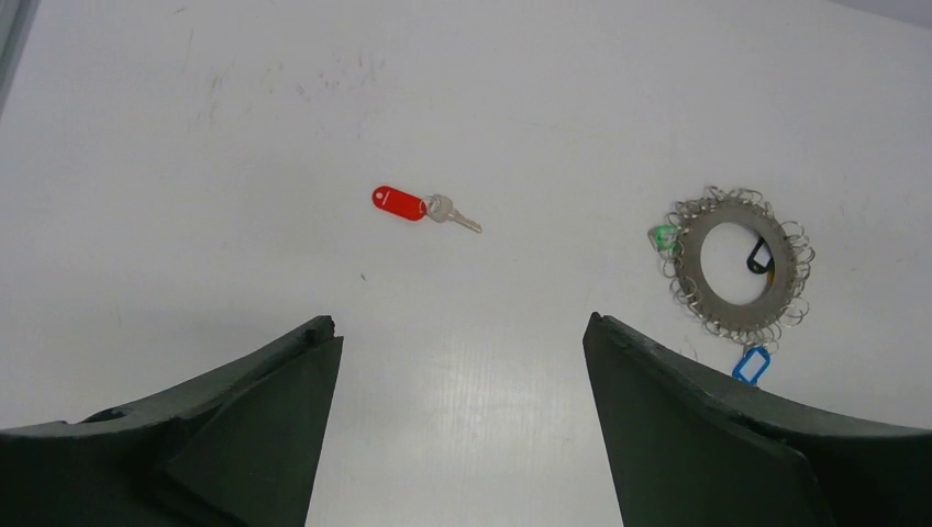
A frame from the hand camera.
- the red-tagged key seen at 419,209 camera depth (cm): 43.3
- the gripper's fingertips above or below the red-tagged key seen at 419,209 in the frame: below
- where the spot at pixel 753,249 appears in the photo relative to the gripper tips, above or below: above
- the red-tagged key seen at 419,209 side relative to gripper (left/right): left
